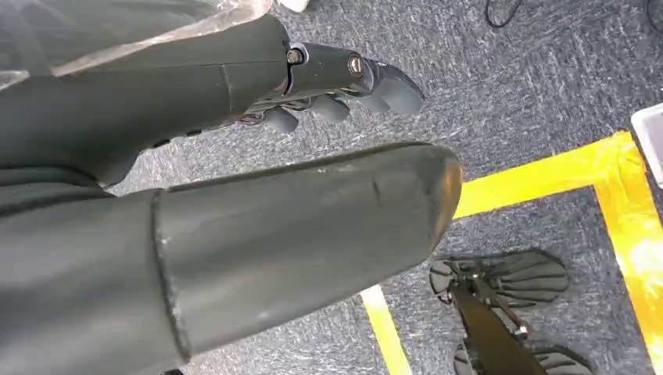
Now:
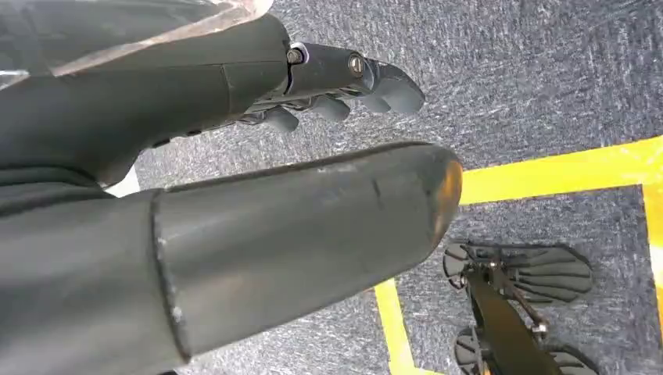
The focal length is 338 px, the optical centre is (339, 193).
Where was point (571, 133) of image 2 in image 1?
[525, 145]
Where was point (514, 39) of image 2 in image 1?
[461, 68]
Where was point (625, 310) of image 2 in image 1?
[601, 303]
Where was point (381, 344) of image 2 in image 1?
[382, 370]
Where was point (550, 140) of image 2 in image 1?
[507, 154]
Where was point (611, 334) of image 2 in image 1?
[594, 328]
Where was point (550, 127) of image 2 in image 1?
[506, 142]
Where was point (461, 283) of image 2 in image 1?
[449, 298]
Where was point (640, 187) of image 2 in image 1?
[592, 187]
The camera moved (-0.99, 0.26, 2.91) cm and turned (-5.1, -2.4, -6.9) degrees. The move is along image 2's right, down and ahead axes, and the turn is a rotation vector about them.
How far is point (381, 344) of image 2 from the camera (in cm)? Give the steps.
In image 1: (382, 370)
Lens distortion: small
Without the rotation = (382, 370) rotated by (5.1, 2.4, 6.9) degrees = (375, 339)
Parallax in x = 375 - 381 = -6 px, too small to triangulate
Estimated depth: about 83.5 cm
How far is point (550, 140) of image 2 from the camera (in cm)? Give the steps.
In image 1: (507, 154)
Lens distortion: small
Without the rotation = (507, 154) rotated by (5.1, 2.4, 6.9) degrees = (533, 144)
Parallax in x = 533 - 550 = -17 px
Pixels from centre = 533 - 339 = 194 px
Depth = (focal length * move right - pixels from centre * move ahead) / parallax = (338 * (-0.99) - 194 * 2.91) / (-17) = (-334.62 - 564.54) / (-17) = -899.16 / (-17) = 52.9 cm
